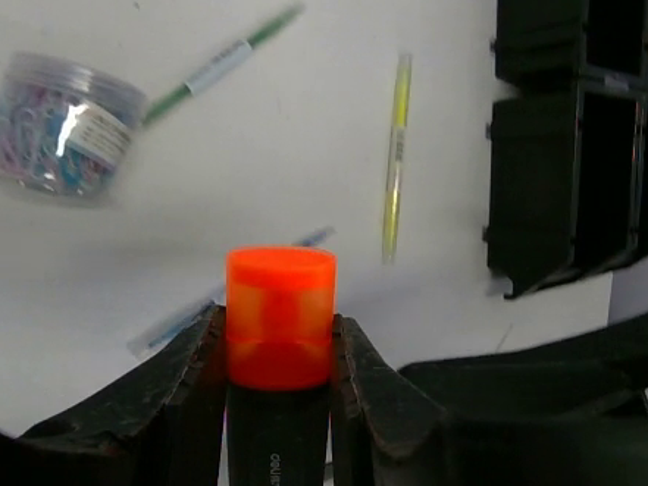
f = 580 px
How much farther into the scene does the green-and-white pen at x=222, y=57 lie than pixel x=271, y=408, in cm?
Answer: 18.5
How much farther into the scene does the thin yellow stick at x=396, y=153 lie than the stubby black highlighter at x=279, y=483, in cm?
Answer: 27.5
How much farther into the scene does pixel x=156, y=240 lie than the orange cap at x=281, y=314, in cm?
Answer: 17.4
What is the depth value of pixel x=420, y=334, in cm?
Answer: 46.7
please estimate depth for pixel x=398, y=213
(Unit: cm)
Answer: 43.6
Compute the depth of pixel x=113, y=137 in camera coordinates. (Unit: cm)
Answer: 23.8
